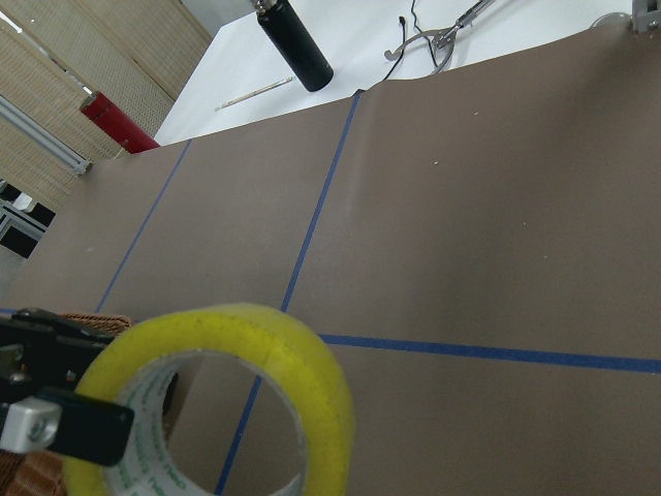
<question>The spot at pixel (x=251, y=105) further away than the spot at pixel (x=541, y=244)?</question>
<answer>Yes</answer>
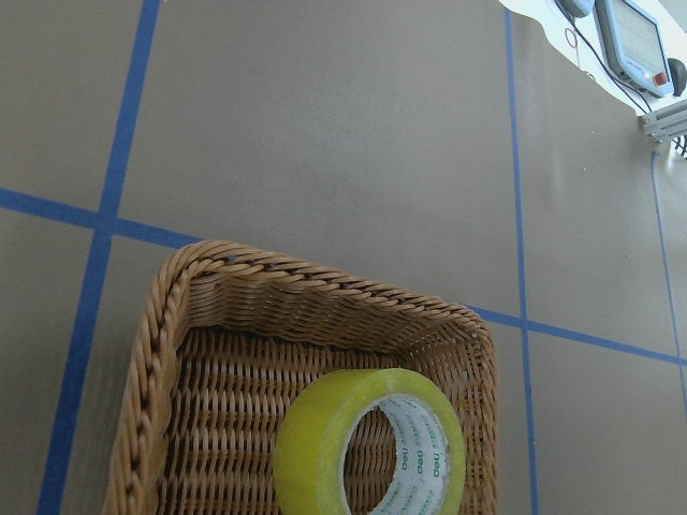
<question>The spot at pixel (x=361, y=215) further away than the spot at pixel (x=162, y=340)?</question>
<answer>Yes</answer>
